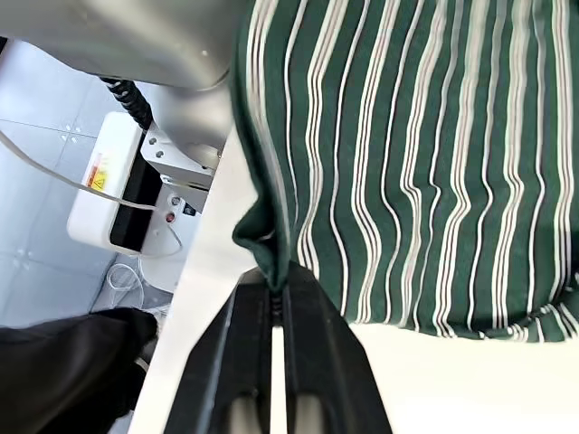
Find the real distance, not the image one, between the point at (423, 73) and the point at (521, 149). (in meters) Reply in plain English. -> Measured in 3D, the distance from the point at (423, 73) to the point at (521, 149) is 0.085 meters.
Can you tell how far the point at (270, 253) is from the camera? (in meters) Reply in plain English. -> The z-distance from the camera to the point at (270, 253) is 0.083 meters.
What's the distance to the point at (371, 415) from the camera position? (in meters) Reply in plain English. -> The photo places the point at (371, 415) at a depth of 0.051 meters.
I'd like the distance from the camera to the point at (521, 149). (in meters) Reply in plain English. -> The point at (521, 149) is at a depth of 0.186 meters.
The point at (549, 168) is how far from the camera? (in meters) Reply in plain English. -> The point at (549, 168) has a depth from the camera of 0.181 meters.
Compute the norm of the vector from the point at (270, 253) to the point at (371, 415). (in meters) Reply in plain English. -> The estimated distance from the point at (371, 415) to the point at (270, 253) is 0.047 meters.
How far into the scene is the point at (361, 319), counting from the camera? (in meters) Reply in plain English. -> The distance between the lens and the point at (361, 319) is 0.169 meters.
If I'm looking through this camera, how far away is the point at (501, 88)? (in meters) Reply in plain English. -> From the lens, the point at (501, 88) is about 0.183 meters away.
